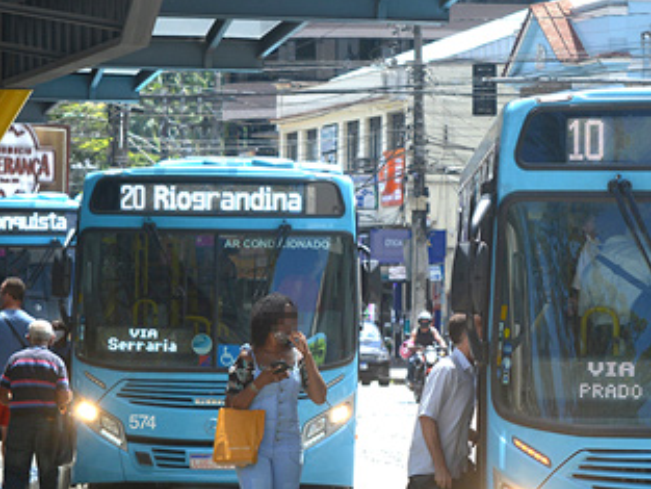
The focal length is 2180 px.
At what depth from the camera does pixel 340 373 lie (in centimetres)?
1816

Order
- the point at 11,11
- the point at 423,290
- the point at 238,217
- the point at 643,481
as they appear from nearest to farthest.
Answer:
1. the point at 643,481
2. the point at 11,11
3. the point at 238,217
4. the point at 423,290

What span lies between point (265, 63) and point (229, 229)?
372 centimetres

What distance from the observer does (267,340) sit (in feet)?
38.9

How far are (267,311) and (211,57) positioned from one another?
31.7ft

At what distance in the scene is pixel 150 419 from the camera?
1805 centimetres

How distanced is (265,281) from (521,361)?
26.4ft

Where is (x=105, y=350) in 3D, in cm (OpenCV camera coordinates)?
(-183, 88, 1829)

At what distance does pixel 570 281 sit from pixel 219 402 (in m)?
7.84

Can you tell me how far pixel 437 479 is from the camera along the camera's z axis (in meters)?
11.1

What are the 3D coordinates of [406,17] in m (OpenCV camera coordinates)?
(0.68, -1.92, 18.37)

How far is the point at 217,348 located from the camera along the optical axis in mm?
18225

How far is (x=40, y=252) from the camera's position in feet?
95.7

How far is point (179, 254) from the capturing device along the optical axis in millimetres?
18547

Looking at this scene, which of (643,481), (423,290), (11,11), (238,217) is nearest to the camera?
(643,481)

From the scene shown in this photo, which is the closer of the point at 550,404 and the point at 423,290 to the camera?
the point at 550,404

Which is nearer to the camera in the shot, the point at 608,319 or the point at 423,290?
the point at 608,319

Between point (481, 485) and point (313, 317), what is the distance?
24.2ft

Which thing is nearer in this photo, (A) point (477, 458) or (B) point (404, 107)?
(A) point (477, 458)

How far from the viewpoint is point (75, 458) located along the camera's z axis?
18643 millimetres

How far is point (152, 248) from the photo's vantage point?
1859 cm

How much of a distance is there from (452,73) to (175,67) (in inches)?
2234

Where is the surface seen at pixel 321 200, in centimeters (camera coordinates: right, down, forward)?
(-3, -37, 1861)
